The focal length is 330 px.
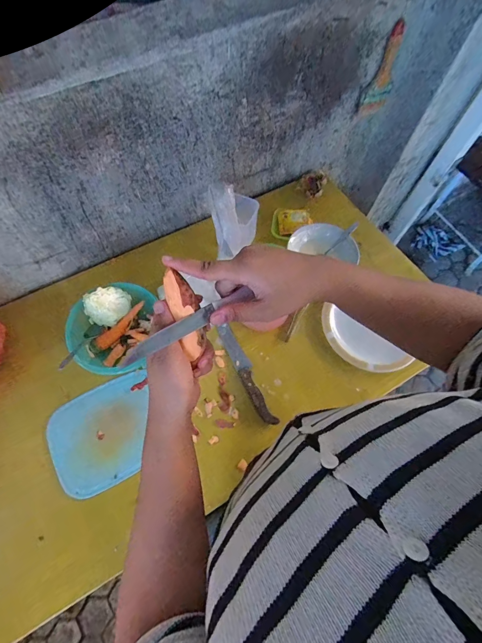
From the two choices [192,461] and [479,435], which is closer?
[479,435]

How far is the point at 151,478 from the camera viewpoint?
1.050ft

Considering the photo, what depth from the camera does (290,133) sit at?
31.90 inches

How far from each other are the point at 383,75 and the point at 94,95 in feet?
2.191

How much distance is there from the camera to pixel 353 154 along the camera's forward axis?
1.011 m

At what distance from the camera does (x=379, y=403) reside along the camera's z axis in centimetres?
29.6

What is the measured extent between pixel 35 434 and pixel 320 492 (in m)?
0.611

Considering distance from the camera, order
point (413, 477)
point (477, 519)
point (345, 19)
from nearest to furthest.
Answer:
point (477, 519) → point (413, 477) → point (345, 19)

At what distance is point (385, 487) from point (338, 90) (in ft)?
2.868

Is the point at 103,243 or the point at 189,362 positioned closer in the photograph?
the point at 189,362

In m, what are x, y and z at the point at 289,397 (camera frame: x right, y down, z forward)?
(0.098, 0.155, 0.671)

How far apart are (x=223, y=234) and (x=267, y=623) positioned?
2.190ft

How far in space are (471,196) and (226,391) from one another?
1.660 m

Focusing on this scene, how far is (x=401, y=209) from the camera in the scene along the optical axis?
4.240 ft

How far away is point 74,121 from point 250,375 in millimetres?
543

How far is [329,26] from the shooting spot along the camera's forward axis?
62.8cm

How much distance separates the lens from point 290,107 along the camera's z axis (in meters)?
0.746

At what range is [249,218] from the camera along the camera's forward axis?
772 millimetres

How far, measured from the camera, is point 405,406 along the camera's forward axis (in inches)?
10.75

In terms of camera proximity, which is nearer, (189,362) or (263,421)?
(189,362)

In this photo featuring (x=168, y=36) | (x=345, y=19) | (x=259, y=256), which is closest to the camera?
(x=259, y=256)

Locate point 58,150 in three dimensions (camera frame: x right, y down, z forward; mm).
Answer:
(-309, -289, 554)

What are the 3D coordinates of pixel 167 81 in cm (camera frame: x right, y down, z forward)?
(-12.4, -40.7, 55.6)
